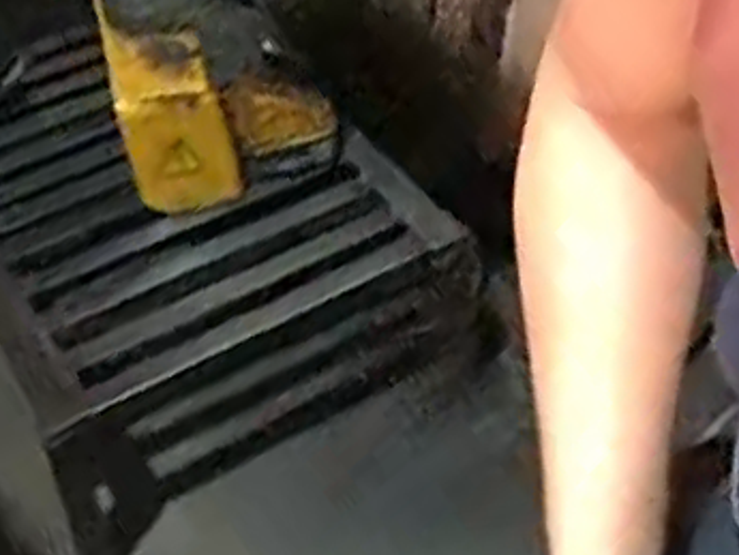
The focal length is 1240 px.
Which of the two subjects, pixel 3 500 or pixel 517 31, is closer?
pixel 3 500

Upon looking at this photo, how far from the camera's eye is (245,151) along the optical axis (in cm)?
130.5

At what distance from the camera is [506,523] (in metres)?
1.424

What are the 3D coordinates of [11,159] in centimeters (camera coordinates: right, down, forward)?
(-39.8, -13.1, 138.0)

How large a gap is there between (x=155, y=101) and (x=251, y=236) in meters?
0.170

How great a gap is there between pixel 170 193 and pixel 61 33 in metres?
0.326

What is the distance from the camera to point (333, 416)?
4.380 ft

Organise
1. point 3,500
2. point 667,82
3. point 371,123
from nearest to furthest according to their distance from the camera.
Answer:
point 667,82
point 3,500
point 371,123

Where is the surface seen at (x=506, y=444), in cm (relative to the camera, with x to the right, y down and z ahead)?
(15.4, 18.7, 138.7)

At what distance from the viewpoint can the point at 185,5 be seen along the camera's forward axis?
1.328 metres

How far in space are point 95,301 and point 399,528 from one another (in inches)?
17.05

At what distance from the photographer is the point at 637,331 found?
477 millimetres

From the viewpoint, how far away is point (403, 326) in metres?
1.330

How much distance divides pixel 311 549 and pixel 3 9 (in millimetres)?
694

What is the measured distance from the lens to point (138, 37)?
1304mm

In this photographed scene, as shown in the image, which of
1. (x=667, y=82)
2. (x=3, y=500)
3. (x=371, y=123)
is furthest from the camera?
(x=371, y=123)

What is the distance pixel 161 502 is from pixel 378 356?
10.74 inches

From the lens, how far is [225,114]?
1281 millimetres

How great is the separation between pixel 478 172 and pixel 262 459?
39.6cm

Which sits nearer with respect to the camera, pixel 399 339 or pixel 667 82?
pixel 667 82

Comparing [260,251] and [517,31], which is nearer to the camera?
[260,251]

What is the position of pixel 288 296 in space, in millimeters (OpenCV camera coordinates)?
(-82, 19, 1243)

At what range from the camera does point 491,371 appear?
1.369 metres
